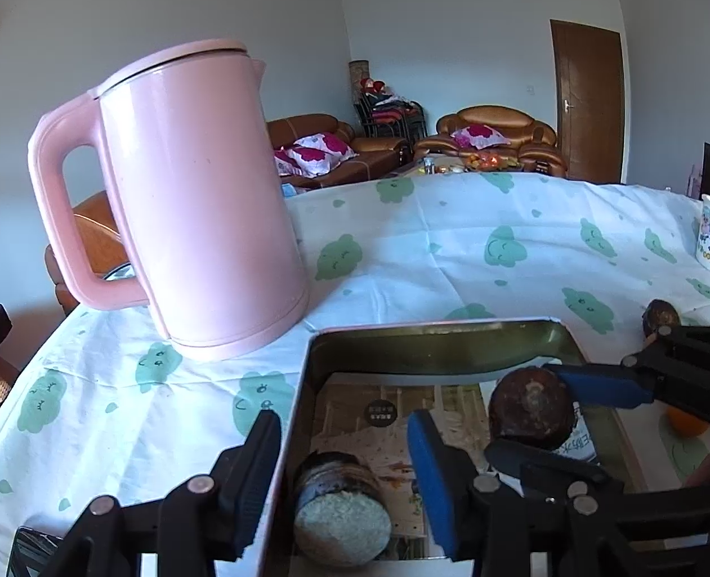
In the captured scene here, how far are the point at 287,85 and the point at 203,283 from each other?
11.651 feet

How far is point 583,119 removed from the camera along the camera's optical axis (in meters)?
3.037

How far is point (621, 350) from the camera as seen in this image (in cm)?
20.0

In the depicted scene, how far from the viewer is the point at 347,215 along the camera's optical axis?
368 mm

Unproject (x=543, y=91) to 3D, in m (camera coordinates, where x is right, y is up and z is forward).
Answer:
(2.172, 2.367, 3.096)

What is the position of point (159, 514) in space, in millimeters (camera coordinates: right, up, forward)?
(-47, -53, 59)

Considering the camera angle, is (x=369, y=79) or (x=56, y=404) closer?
(x=56, y=404)

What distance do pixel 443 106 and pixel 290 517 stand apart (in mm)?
4458

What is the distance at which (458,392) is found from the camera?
0.192 m

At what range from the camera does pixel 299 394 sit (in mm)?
150

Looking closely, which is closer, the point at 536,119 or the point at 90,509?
the point at 90,509

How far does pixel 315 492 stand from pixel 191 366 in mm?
177

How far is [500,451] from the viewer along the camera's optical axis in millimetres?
112

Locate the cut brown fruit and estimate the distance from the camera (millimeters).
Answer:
(343, 509), 100 millimeters

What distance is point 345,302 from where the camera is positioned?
289 millimetres

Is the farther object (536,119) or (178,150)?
(536,119)

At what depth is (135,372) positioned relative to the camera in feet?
0.774

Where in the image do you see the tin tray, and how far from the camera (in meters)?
(442, 334), 0.184 meters

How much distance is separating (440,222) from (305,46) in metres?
3.878
